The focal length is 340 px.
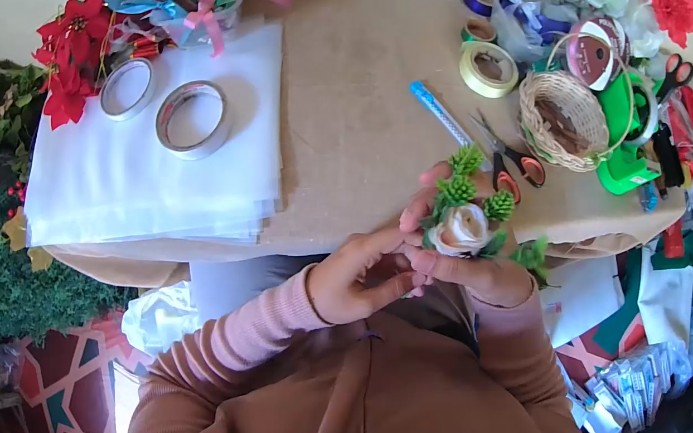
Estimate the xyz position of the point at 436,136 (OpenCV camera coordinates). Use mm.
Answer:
(97, -86, 355)

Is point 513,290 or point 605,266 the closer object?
point 513,290

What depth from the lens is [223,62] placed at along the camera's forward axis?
1.182 ft

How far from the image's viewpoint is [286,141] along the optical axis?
0.349 metres

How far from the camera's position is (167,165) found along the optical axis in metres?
0.334

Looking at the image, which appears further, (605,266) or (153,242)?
(605,266)

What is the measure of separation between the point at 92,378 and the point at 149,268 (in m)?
0.626

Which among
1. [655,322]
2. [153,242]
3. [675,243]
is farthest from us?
[655,322]

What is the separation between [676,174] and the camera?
0.349 meters

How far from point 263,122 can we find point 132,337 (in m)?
0.662

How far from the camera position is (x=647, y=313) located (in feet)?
2.709

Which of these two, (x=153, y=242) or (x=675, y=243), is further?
(x=675, y=243)

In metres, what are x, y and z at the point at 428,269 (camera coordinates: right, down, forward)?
(0.054, 0.036, 0.223)

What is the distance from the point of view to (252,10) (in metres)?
0.383

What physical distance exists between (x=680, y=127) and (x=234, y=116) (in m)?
1.010

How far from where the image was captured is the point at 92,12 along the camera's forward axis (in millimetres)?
278

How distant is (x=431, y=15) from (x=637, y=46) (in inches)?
14.04

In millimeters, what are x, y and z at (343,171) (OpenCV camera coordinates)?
(-3, -46, 350)

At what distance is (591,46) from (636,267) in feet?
3.402

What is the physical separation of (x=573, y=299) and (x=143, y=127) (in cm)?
107.3

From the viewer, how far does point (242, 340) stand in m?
0.293

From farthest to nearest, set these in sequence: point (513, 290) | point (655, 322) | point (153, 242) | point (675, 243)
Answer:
point (655, 322) > point (675, 243) > point (153, 242) > point (513, 290)

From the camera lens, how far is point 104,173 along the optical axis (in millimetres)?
327
